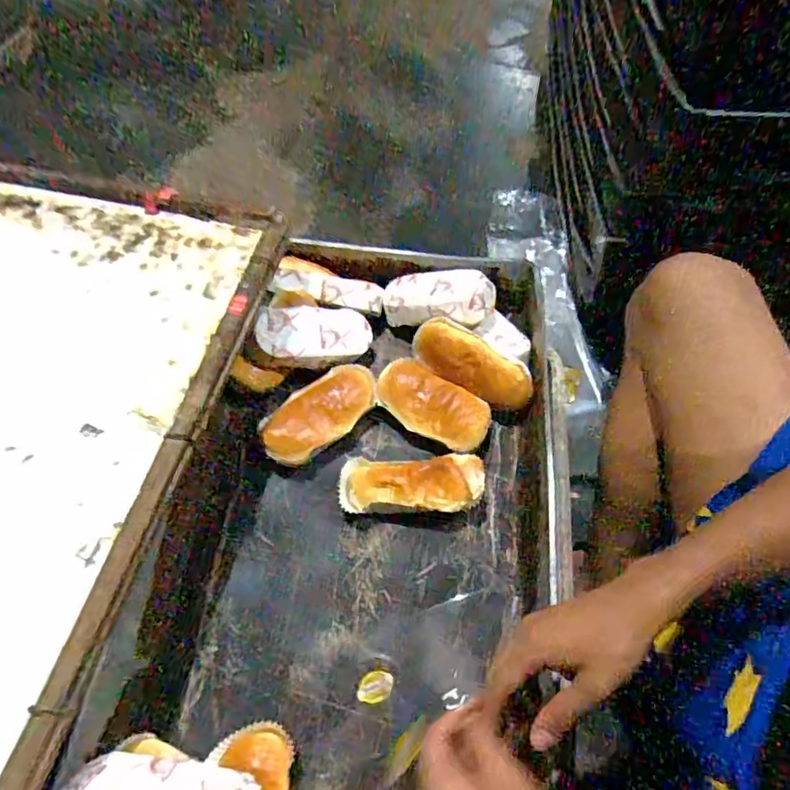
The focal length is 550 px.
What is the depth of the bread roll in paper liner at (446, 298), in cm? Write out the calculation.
Edge pixels: (383, 298), (496, 298)
Real span ≈ 13.5 cm
Apparent span = 496 − 383 = 113 px
Distance = focal length × real span / apparent span = 550 × 13.5 / 113 = 65.7 cm
